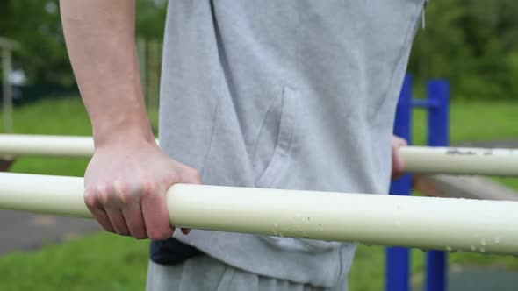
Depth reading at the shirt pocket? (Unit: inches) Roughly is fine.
41 inches from the camera.
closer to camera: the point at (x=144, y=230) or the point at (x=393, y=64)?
The point at (x=144, y=230), by the look of it.
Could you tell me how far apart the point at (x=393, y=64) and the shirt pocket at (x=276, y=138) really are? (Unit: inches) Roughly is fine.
Somewhere around 8 inches.
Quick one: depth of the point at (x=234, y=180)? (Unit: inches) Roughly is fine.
Depth: 40 inches.
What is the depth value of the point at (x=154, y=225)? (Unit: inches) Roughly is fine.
The depth is 36 inches.
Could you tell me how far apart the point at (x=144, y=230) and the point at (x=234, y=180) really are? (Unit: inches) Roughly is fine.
I get 6 inches.
